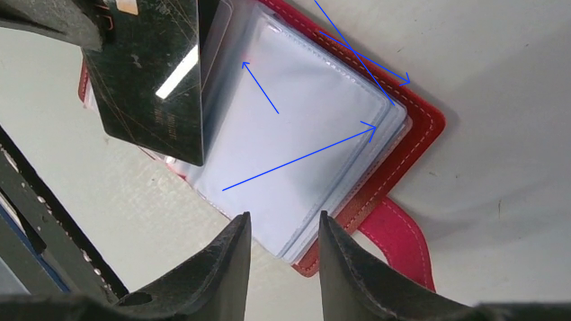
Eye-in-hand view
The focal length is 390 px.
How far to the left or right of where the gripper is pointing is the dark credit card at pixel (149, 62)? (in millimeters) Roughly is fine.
left by 51
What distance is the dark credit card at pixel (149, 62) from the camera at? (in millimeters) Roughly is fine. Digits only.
149
